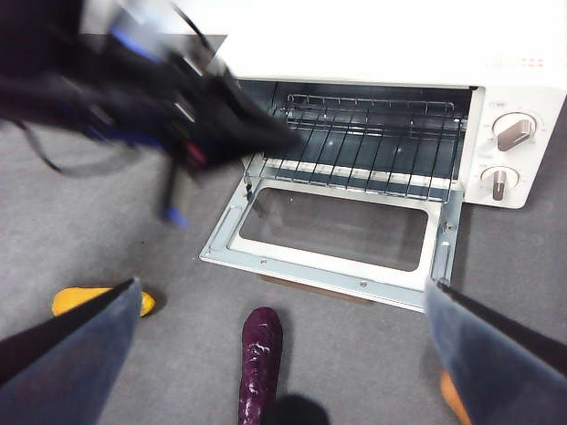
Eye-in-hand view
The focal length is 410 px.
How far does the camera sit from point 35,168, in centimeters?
It's roughly 75.0cm from the lens.
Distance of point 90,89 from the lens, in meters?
Estimated at 0.240m.
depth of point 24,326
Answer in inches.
Somewhere near 21.9in.
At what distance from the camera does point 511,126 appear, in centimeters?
Somewhere near 38.3cm.
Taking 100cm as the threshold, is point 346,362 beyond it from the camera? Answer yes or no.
No
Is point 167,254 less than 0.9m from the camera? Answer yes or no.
Yes
